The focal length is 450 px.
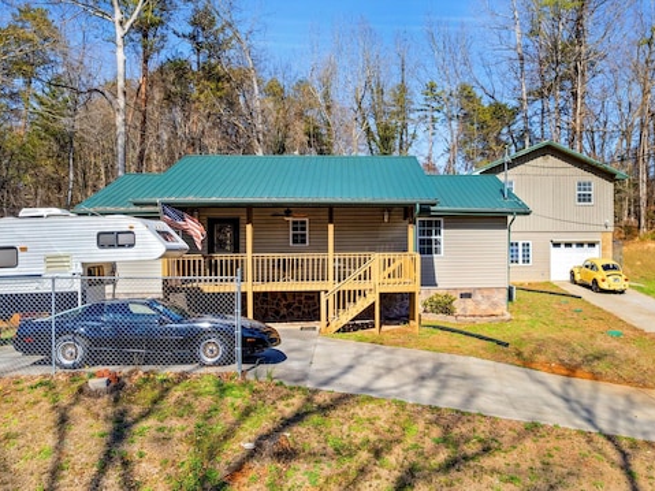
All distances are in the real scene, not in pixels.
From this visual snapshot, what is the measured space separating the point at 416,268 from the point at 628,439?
6235 millimetres

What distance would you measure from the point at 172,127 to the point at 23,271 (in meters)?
22.2

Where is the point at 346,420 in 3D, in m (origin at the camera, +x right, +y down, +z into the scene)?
(0.26, 2.49, 6.40)

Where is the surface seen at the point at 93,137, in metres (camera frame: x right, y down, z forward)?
(-14.64, -6.76, 27.06)

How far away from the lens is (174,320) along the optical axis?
794 cm

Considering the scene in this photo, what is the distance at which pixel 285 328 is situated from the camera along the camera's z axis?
41.2 feet

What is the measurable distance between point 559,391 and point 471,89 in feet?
97.5

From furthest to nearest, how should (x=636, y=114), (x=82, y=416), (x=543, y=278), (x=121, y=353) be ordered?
1. (x=636, y=114)
2. (x=543, y=278)
3. (x=121, y=353)
4. (x=82, y=416)

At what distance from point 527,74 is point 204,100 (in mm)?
21238

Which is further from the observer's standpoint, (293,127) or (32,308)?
(293,127)

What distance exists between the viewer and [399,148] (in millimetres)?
33716

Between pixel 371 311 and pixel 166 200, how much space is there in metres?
7.38

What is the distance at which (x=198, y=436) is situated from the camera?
224 inches

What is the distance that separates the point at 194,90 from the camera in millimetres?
26657

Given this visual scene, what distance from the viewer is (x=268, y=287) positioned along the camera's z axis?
40.4 feet

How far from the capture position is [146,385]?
6.96m

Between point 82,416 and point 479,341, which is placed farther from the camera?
point 479,341

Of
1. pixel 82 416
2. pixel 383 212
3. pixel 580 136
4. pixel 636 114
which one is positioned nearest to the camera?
pixel 82 416

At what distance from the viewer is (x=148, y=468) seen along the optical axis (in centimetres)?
507

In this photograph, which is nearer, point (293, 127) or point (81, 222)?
point (81, 222)

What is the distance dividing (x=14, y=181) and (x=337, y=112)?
22.3 meters

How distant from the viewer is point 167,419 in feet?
19.8

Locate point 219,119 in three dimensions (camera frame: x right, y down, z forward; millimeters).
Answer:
(-7030, -8147, 28560)
